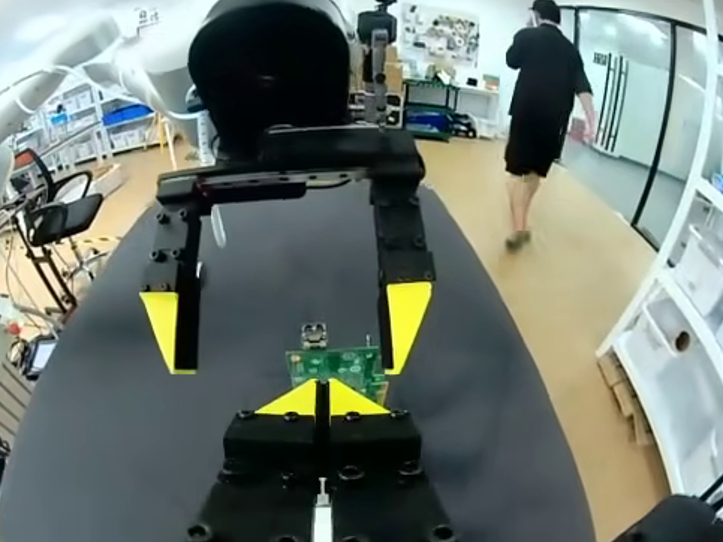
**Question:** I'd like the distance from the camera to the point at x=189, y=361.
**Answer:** 0.125 metres

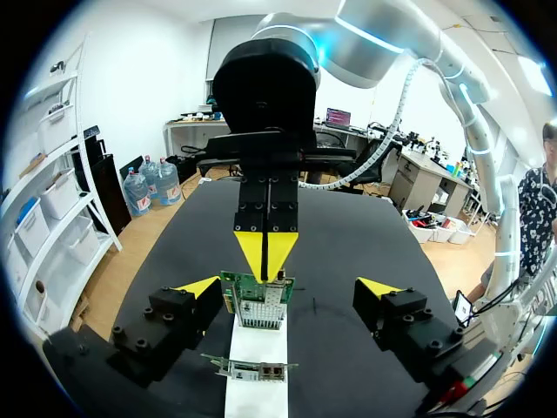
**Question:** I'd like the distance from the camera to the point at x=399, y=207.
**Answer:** 1.726 metres

